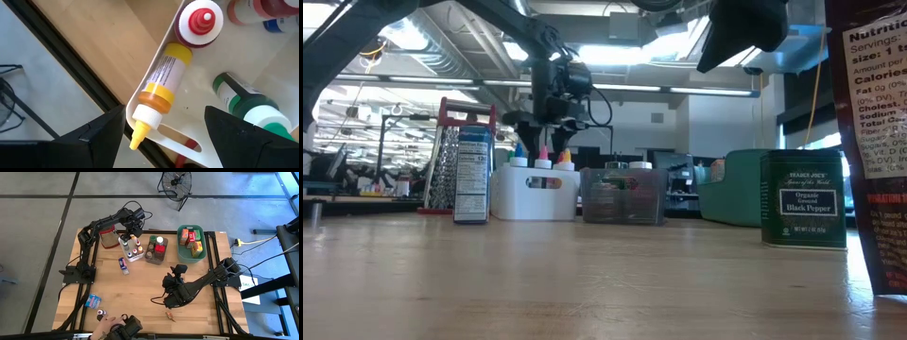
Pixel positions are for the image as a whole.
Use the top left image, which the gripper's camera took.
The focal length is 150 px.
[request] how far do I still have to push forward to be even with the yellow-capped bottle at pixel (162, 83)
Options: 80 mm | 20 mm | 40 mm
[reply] 40 mm
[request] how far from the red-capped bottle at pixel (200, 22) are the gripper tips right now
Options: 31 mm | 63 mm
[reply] 63 mm
